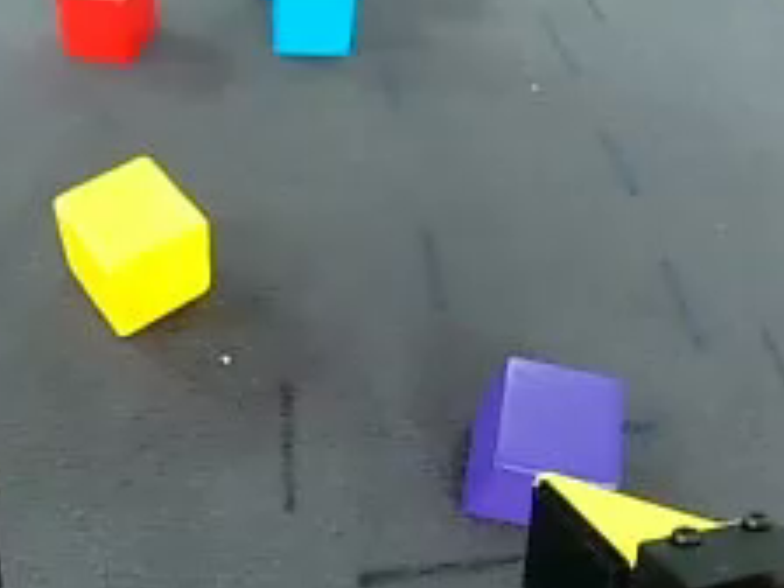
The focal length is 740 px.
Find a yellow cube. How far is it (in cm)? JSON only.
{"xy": [138, 236], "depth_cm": 18.1}
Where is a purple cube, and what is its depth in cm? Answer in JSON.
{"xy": [551, 418], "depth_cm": 15.1}
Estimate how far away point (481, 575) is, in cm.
15.6
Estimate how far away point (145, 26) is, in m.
0.281
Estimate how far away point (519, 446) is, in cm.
14.8
